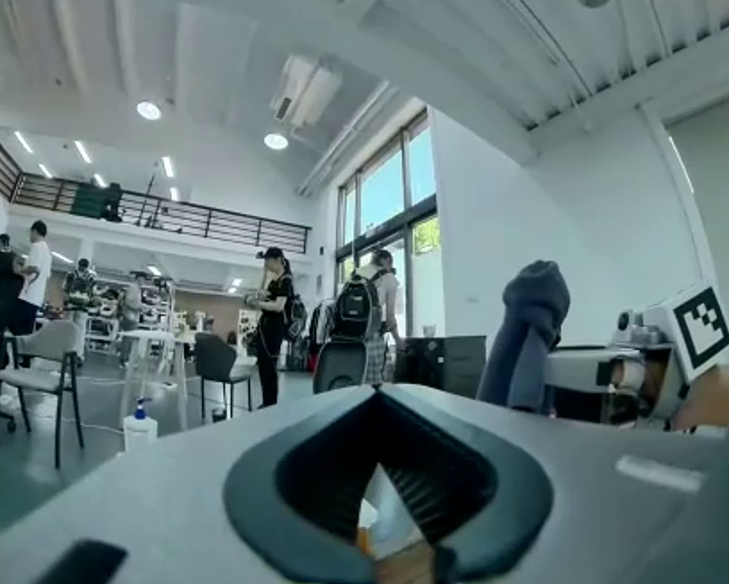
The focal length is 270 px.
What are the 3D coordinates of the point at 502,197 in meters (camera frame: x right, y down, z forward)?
(1.381, -0.917, 2.383)

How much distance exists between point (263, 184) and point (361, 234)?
327.0 cm

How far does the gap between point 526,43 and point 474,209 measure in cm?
172.1

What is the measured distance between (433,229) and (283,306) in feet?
7.766

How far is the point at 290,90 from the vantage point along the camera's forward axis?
13.230 feet

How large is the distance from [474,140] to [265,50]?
13.380ft

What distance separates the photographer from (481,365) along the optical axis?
203.9 centimetres

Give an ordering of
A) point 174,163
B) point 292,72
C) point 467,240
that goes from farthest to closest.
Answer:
point 174,163
point 292,72
point 467,240

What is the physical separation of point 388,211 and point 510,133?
291.5 centimetres

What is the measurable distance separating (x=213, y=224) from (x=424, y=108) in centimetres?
517.6

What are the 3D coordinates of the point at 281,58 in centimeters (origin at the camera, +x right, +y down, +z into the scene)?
(-154.9, -420.6, 370.0)

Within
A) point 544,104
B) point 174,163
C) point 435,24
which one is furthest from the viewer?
point 174,163

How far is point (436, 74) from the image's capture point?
4.441 feet

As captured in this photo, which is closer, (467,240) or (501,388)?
(501,388)

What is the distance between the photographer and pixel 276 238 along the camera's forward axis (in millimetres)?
6488

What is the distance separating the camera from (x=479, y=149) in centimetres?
260.4

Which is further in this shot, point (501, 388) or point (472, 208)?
point (472, 208)

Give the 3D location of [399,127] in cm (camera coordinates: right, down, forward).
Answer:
(64.1, -299.7, 434.1)

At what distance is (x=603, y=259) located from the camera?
1614 millimetres

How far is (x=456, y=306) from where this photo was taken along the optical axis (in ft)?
9.474

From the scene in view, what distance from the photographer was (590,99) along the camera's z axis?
4.760 ft

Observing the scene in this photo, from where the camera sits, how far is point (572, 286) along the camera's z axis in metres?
1.829

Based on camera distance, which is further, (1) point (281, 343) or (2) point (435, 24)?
(1) point (281, 343)
